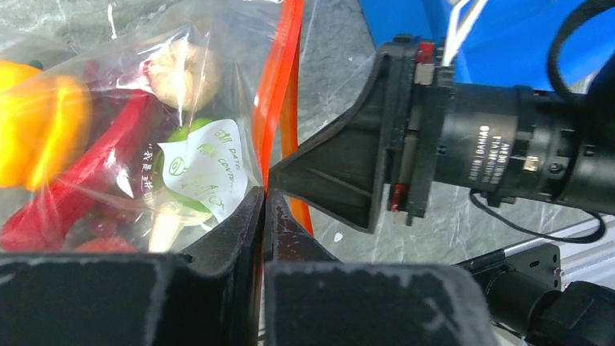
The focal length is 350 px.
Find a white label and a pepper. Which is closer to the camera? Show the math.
White label: at (204, 174), depth ≈ 24.2 cm
Pepper: at (23, 116), depth ≈ 21.0 cm
Comparison: 21.0 < 24.2
Closer to the camera: pepper
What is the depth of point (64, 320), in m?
0.030
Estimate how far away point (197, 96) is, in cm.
25.9
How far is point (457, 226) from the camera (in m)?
0.406
